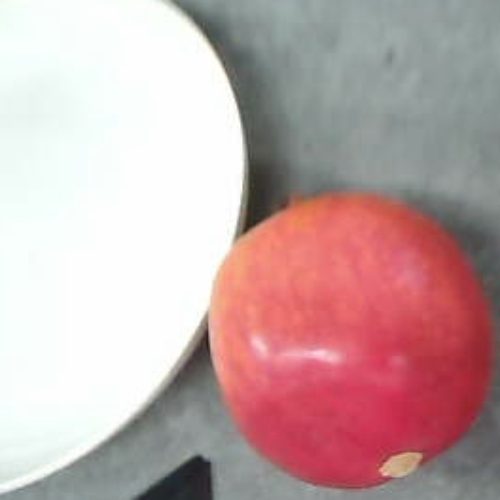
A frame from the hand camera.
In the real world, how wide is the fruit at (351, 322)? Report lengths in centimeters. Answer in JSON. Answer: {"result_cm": 7.3}
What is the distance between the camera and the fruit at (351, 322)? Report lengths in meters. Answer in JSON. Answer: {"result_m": 0.203}
